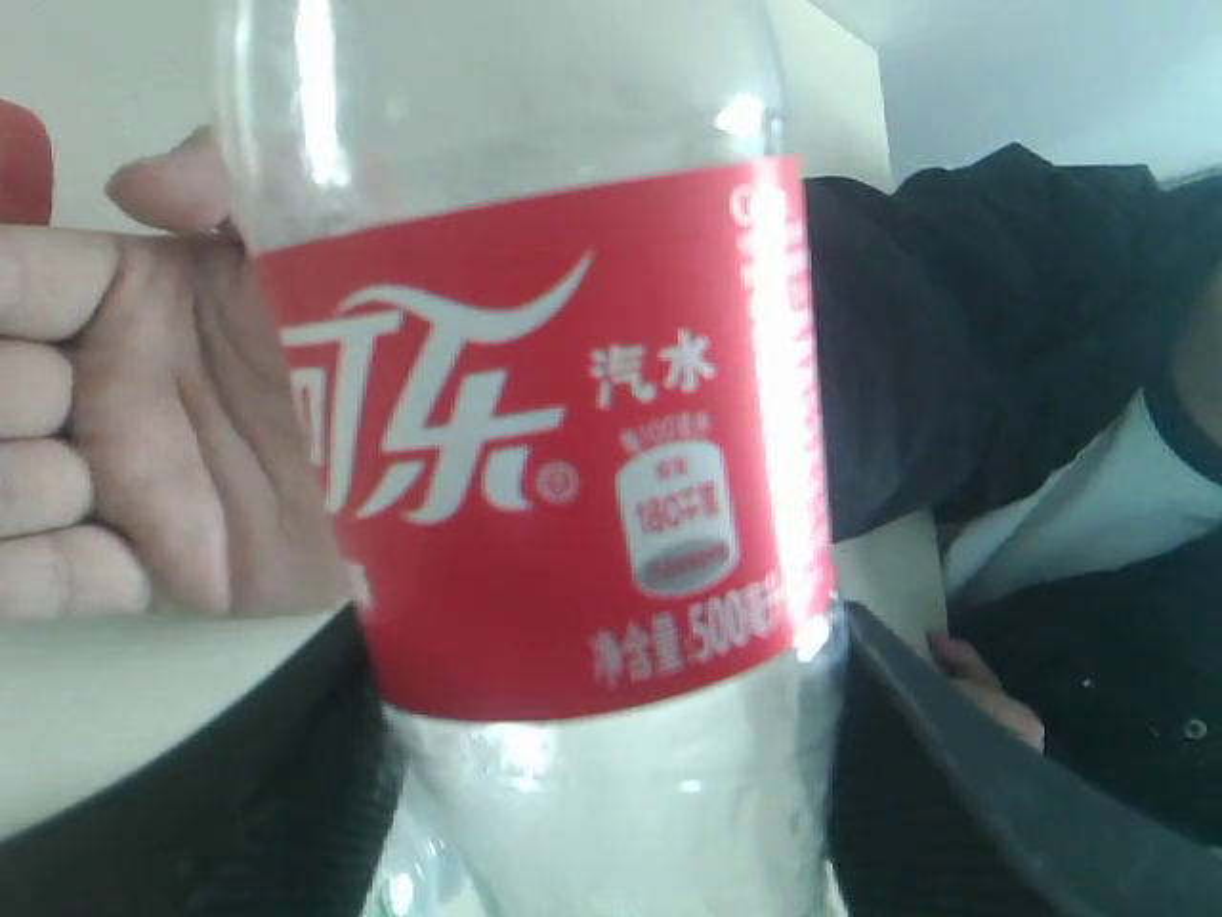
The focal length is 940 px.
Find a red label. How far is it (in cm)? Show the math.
Location: (558, 392)
Opposite edges: (526, 201), (625, 705)
Span in pixels = sqrt((625 - 526)^2 + (705 - 201)^2) = 514 px
Physical span: about 4.4 cm
Distance from the camera = focal length * physical span / span in pixels = 940 * 4.4 / 514 = 8.0 cm
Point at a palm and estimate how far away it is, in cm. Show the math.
Location: (184, 425)
Opposite edges: (131, 239), (237, 612)
Span in pixels = sqrt((237 - 131)^2 + (612 - 239)^2) = 388 px
Physical span: about 8.4 cm
Distance from the camera = focal length * physical span / span in pixels = 940 * 8.4 / 388 = 20.4 cm
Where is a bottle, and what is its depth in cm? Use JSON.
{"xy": [520, 218], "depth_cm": 7.7}
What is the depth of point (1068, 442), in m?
0.55
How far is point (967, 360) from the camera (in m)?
0.45
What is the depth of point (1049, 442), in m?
0.54
